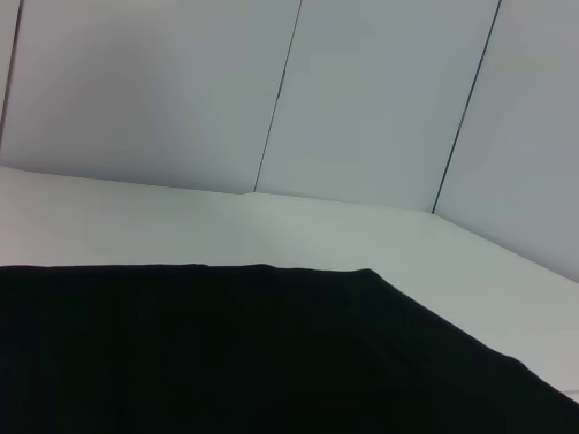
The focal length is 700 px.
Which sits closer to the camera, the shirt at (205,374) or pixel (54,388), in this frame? pixel (54,388)
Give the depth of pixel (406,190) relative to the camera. about 1295 millimetres
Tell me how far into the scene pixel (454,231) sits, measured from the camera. about 1221 millimetres
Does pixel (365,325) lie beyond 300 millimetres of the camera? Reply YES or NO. YES
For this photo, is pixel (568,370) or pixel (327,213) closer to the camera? pixel (568,370)
